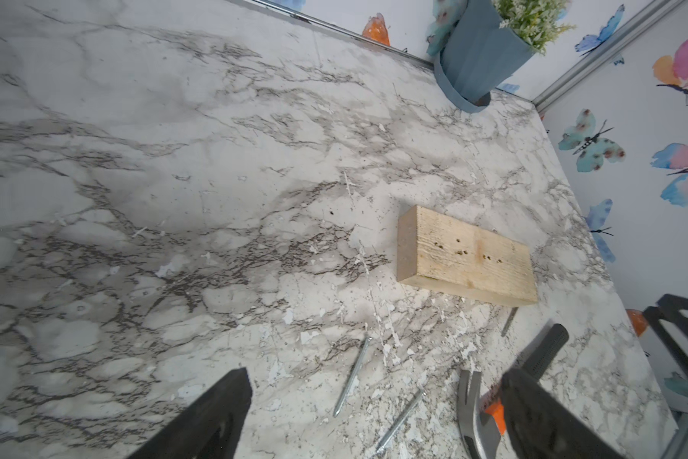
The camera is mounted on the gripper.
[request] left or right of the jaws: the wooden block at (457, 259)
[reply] right
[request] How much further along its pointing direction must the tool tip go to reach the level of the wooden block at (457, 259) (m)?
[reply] 0.191 m
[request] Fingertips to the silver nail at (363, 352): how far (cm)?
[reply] 16.5 cm
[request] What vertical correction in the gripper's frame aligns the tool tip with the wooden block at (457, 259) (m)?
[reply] down by 0.071 m
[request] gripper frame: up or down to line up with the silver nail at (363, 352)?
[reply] down
